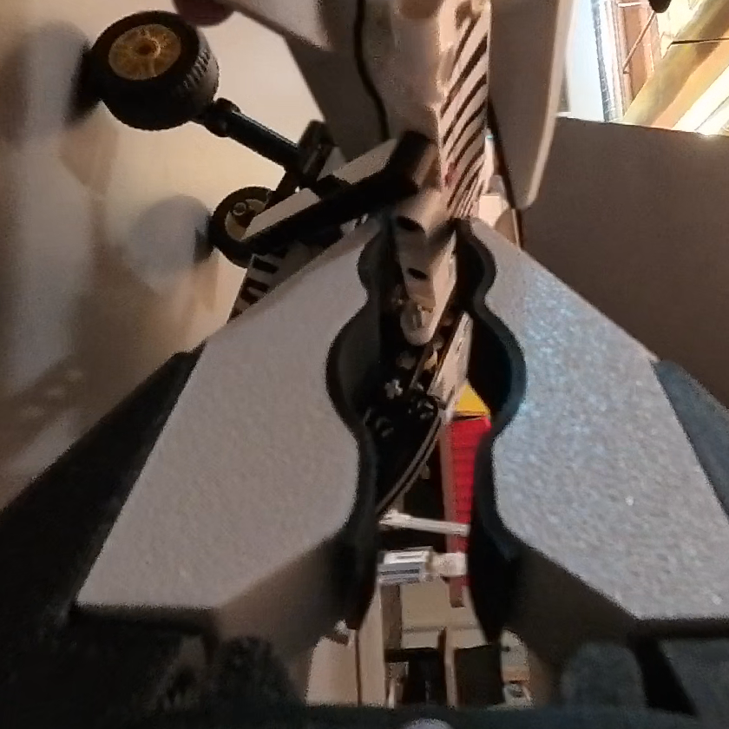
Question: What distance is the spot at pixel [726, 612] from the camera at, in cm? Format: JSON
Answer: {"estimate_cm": 6.4}

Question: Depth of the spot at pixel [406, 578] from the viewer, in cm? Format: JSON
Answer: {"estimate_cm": 63.7}

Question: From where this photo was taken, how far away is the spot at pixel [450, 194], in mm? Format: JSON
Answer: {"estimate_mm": 132}

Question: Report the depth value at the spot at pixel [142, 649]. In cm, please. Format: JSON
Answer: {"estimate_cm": 6.7}

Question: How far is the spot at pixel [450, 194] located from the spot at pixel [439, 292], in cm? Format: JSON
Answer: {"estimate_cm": 2.1}

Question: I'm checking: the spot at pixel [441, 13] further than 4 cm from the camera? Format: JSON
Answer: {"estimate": true}

